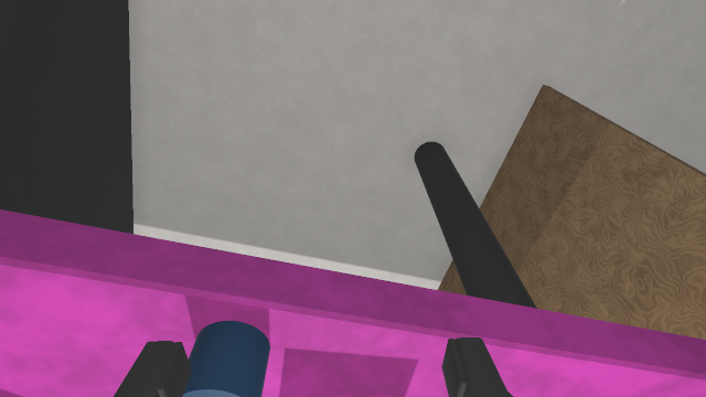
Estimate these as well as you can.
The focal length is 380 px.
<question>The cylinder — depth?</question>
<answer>14.6 cm</answer>
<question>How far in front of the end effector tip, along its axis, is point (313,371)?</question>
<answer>2.9 cm</answer>
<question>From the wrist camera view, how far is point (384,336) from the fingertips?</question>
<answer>5.0 cm</answer>
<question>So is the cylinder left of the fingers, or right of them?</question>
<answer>left</answer>
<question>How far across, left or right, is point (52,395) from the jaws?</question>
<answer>13.2 cm left</answer>
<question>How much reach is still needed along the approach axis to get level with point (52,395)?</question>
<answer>2.8 cm</answer>
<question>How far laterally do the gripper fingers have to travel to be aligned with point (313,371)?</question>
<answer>0.6 cm left</answer>
